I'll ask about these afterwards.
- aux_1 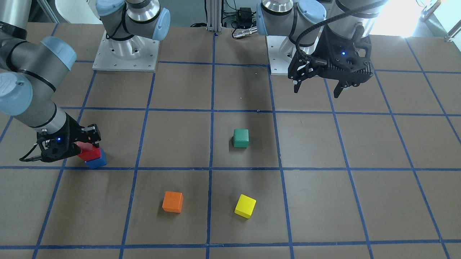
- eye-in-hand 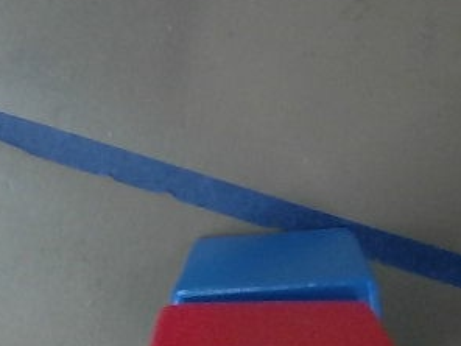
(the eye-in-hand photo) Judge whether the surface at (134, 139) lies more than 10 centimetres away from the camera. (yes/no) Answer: Yes
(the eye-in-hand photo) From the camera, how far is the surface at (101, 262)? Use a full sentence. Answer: The camera's distance to the surface at (101, 262) comes out to 22.2 centimetres.
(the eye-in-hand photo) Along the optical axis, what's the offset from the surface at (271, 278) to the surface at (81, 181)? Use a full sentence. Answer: Relative to the surface at (271, 278), the surface at (81, 181) is further back by 4.3 centimetres.
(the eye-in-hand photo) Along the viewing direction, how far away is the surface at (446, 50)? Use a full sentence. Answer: The surface at (446, 50) has a depth from the camera of 20.6 centimetres.
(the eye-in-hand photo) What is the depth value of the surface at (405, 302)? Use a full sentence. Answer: The estimated depth of the surface at (405, 302) from the camera is 21.8 centimetres.
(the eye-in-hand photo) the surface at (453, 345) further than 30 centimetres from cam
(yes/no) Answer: No
